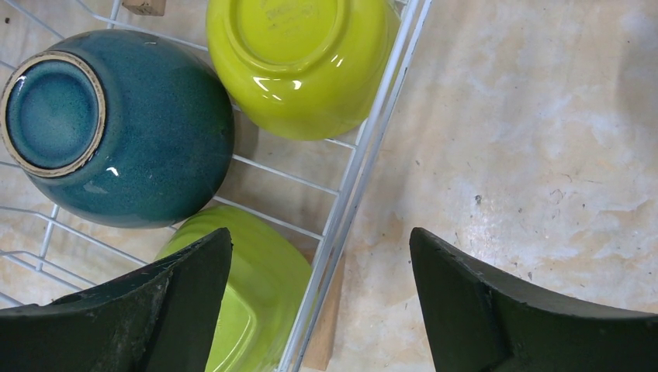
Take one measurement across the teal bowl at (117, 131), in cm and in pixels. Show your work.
Real size ≈ 10.6 cm
Edge pixels: (117, 29), (117, 226)
Size in the image = 226 − 29 = 197 px
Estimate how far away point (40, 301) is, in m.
0.275
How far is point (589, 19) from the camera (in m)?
0.199
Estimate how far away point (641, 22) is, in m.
0.194
